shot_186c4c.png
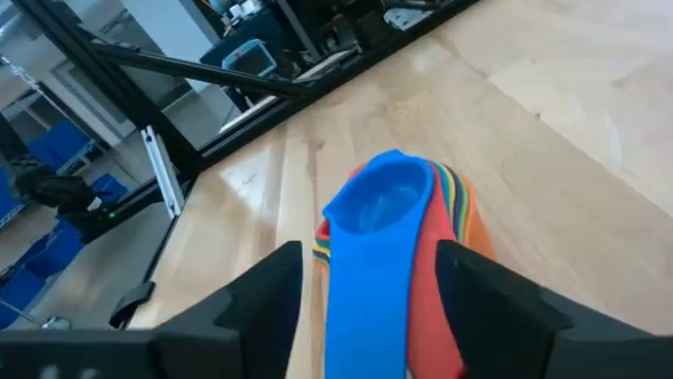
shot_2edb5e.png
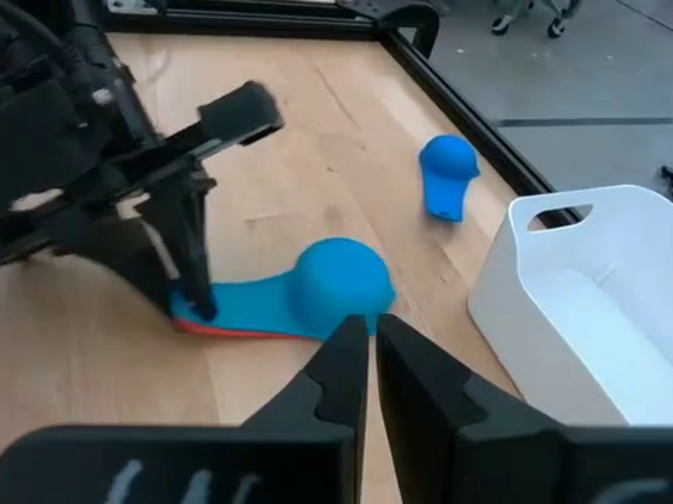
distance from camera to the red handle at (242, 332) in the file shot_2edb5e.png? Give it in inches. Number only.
10.2
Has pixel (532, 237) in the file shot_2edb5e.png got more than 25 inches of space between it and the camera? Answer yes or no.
No
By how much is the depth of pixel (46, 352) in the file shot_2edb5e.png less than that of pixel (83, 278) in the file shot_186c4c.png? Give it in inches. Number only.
116.4
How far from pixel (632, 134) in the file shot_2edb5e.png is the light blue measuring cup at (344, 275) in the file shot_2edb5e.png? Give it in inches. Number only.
112.7
